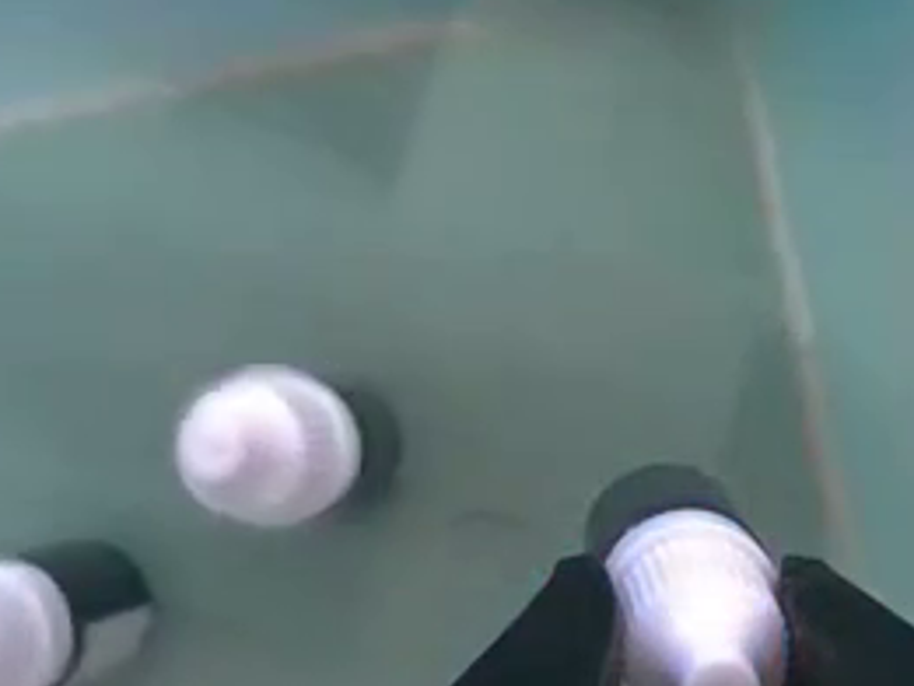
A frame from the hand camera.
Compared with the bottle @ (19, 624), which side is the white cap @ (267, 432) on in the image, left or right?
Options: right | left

right

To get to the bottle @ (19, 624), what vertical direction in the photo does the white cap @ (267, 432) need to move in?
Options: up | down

down

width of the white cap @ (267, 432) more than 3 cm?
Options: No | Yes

No

